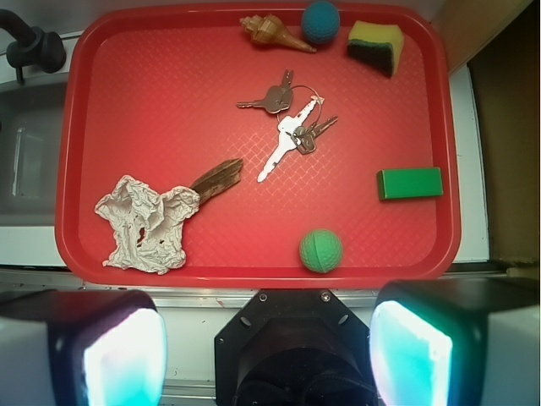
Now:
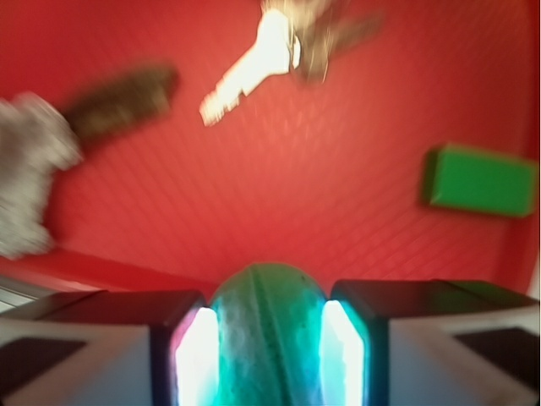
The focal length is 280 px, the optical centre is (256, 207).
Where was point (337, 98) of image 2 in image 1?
[323, 156]
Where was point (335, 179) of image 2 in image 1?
[332, 197]
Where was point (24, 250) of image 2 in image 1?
[170, 266]
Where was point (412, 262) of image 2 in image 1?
[386, 234]
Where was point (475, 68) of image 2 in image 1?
[394, 122]
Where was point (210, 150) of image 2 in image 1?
[264, 195]
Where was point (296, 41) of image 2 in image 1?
[296, 132]
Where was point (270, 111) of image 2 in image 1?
[290, 169]
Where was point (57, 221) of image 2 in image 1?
[186, 248]
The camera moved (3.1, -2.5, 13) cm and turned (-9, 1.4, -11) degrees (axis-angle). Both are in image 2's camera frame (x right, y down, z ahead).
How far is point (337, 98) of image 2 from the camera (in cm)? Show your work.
Match in image 1: (323, 156)
Lens distortion: small
Without the rotation = (323, 156) rotated by (9, -1.4, 11) degrees = (331, 123)
Shift in y = 123 - 98 = 25 px
Pixels from centre = 123 - 207 = -84 px
Depth = (focal length * move down - pixels from centre * move ahead) / shift = (280 * (-2.5) - (-84) * 13) / 25 = (-700 - (-1092)) / 25 = 392 / 25 = 15.7 cm
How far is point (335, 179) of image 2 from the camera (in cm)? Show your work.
Match in image 1: (332, 197)
Lens distortion: small
Without the rotation = (332, 197) rotated by (9, -1.4, 11) degrees = (330, 167)
Shift in y = 167 - 179 = -12 px
Pixels from centre = 167 - 207 = -40 px
Depth = (focal length * move down - pixels from centre * move ahead) / shift = (280 * (-2.5) - (-40) * 13) / (-12) = (-700 - (-520)) / (-12) = -180 / (-12) = 15.0 cm
